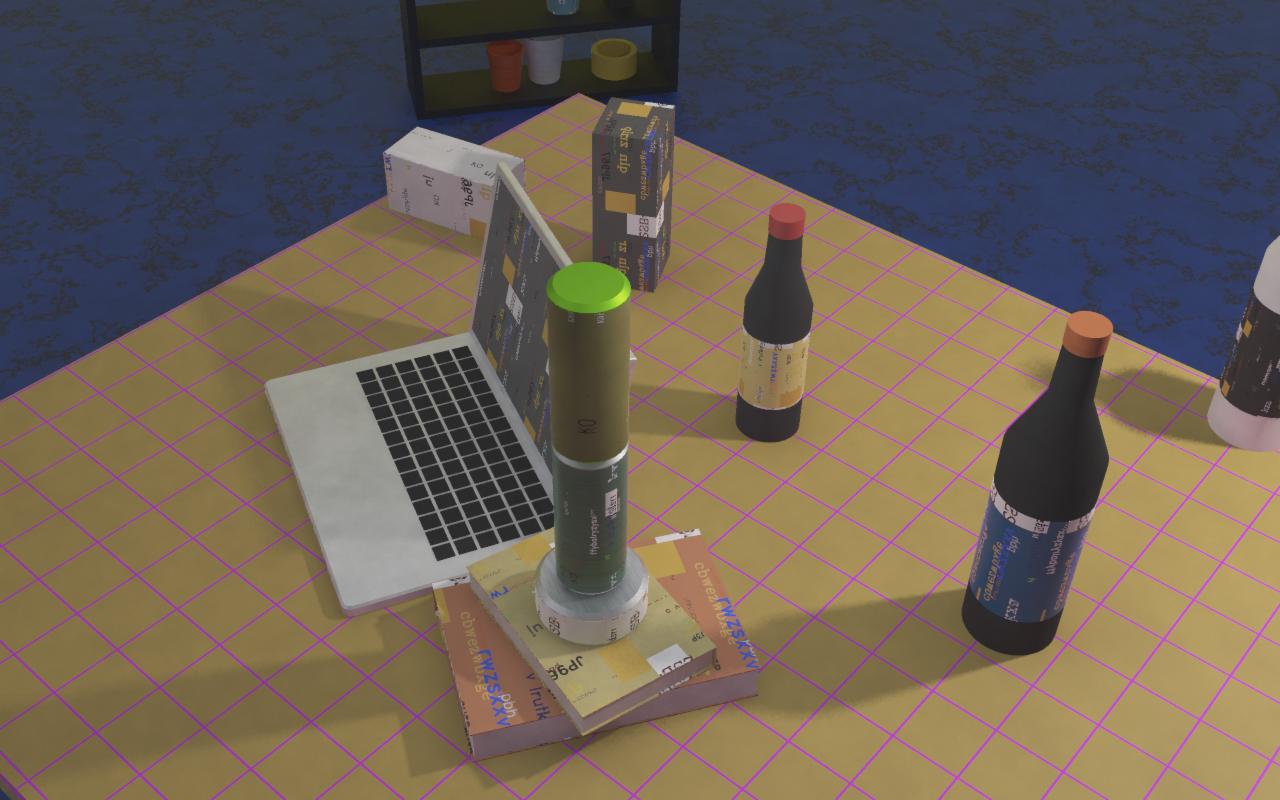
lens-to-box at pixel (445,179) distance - 5.1ft
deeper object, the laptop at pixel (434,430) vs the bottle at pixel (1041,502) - the laptop
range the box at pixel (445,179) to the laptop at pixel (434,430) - 1.1ft
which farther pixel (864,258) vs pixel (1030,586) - pixel (864,258)
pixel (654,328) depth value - 4.8ft
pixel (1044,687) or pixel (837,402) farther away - pixel (837,402)
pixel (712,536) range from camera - 4.0ft
